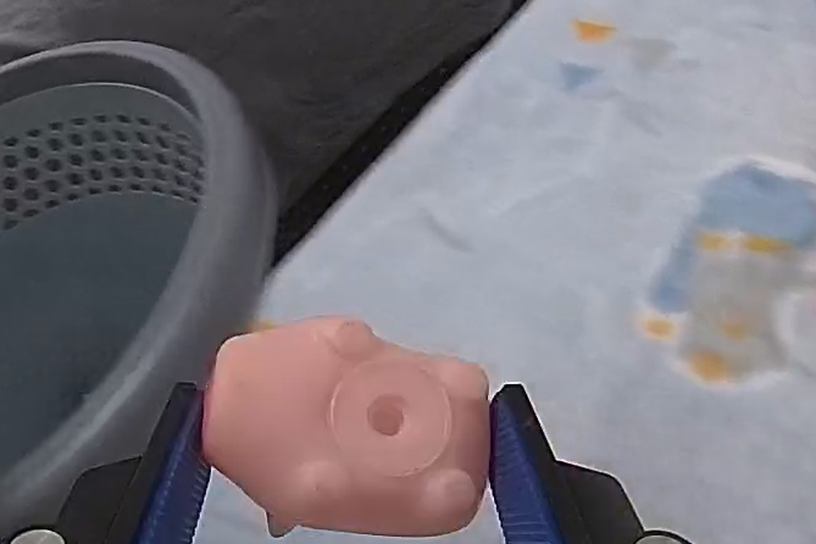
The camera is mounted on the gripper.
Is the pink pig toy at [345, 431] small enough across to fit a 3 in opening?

yes

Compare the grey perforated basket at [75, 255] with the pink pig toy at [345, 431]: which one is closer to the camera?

The pink pig toy is in front.

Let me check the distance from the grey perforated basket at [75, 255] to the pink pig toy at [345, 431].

It's about 35.1 cm.

